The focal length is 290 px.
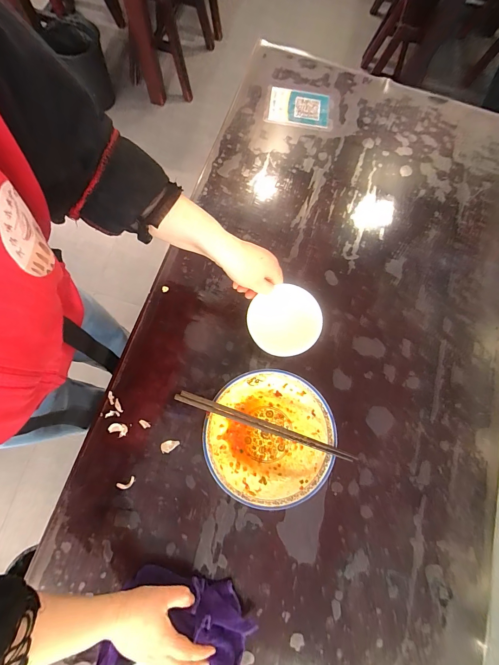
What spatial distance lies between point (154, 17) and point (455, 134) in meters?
1.474

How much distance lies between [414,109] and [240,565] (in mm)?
964

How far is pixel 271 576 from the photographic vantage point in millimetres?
449

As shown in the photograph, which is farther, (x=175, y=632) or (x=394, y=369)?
(x=394, y=369)

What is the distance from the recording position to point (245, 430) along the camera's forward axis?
1.585 ft

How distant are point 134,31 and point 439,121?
156.1 cm

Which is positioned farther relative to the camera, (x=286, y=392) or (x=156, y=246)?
(x=156, y=246)

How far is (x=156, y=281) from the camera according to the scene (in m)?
0.548

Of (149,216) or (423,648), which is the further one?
(423,648)

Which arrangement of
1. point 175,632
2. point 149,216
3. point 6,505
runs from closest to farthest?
point 149,216, point 175,632, point 6,505

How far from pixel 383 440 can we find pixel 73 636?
0.493m

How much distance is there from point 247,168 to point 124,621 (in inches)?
29.79

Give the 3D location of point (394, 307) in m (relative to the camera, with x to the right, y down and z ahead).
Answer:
(0.274, -0.048, 0.556)

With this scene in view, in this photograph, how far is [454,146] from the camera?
63.8 cm

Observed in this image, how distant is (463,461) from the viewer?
51.6cm

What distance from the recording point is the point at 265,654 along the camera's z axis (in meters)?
0.422

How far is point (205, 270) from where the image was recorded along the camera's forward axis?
556mm

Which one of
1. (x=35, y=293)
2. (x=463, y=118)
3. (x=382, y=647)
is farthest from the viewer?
(x=463, y=118)

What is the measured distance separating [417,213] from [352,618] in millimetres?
713

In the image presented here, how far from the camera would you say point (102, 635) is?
35.3cm

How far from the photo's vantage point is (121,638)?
14.44 inches

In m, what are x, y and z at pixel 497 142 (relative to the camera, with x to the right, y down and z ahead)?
(0.539, -0.414, 0.641)

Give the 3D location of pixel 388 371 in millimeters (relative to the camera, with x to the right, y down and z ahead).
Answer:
(249, 70, 529)
